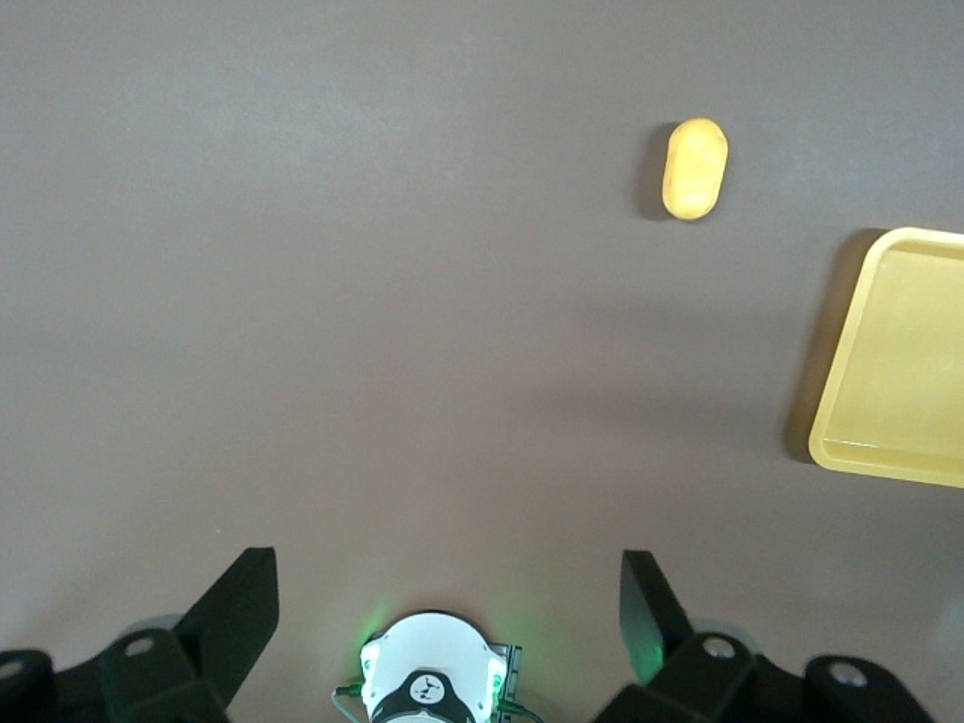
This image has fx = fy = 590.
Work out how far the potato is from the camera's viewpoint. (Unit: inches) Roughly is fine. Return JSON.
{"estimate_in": 21}
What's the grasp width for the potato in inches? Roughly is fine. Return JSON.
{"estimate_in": 2}
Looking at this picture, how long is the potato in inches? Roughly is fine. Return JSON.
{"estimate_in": 4}
